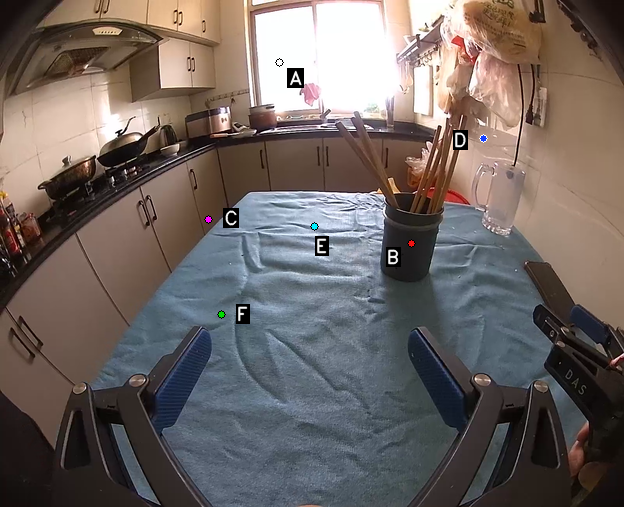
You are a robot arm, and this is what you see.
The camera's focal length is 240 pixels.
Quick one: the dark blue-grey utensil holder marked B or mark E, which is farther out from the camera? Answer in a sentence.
My answer is mark E.
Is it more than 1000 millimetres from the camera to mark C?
Yes.
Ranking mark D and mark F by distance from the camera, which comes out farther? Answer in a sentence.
That's mark D.
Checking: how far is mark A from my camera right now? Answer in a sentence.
Mark A sits about 1540 millimetres away.
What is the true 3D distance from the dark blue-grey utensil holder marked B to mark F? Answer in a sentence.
My estimate is 253 millimetres.
